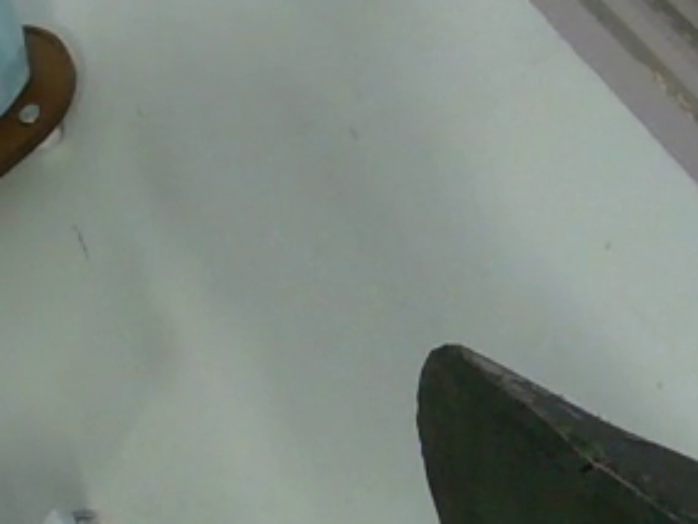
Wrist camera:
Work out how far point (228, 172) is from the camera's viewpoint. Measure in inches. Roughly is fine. 20 in
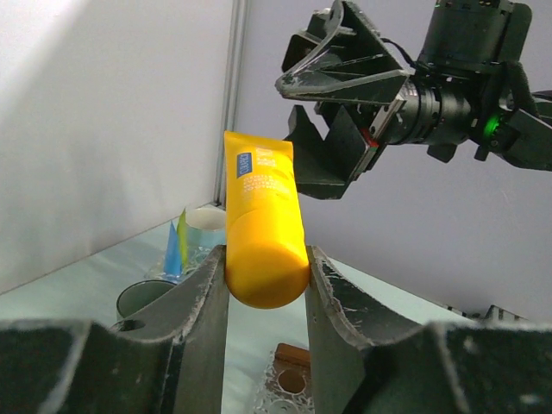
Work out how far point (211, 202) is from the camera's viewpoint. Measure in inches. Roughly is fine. 41 in
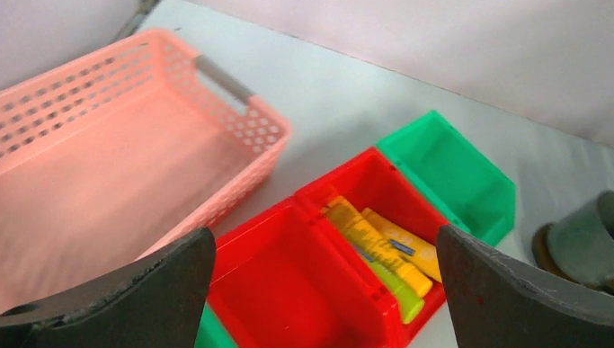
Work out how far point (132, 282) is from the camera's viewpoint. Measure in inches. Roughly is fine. 4 in
